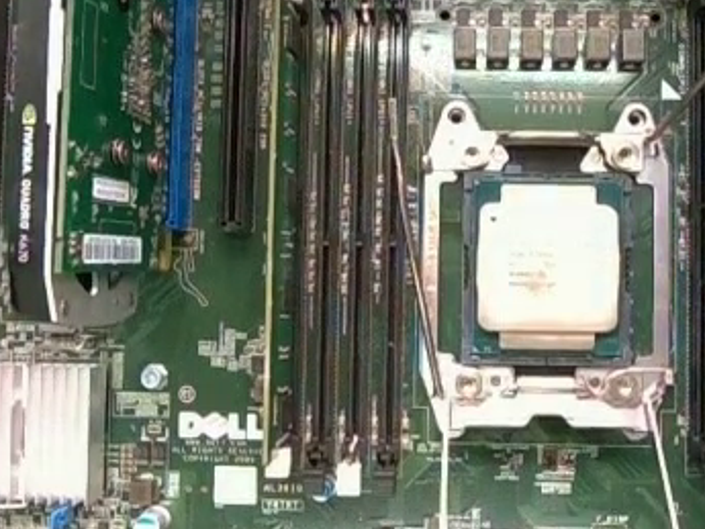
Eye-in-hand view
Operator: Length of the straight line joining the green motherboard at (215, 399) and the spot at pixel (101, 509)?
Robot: 4.9cm
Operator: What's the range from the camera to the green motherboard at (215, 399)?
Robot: 26.0cm
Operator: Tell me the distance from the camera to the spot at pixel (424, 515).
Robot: 25.0cm
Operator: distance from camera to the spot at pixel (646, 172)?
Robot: 23.9cm
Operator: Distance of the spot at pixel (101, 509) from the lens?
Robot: 26.4cm
